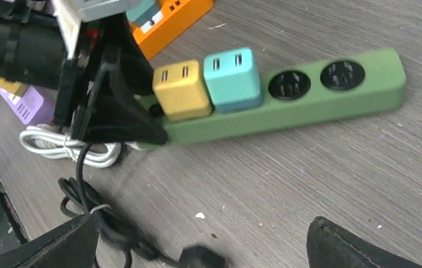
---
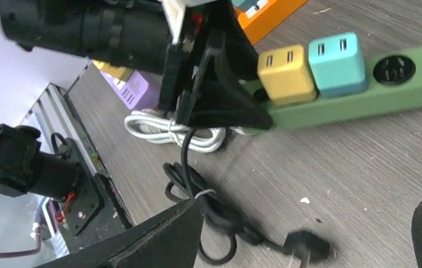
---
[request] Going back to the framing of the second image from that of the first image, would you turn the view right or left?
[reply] left
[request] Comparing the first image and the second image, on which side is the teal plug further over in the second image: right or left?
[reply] right
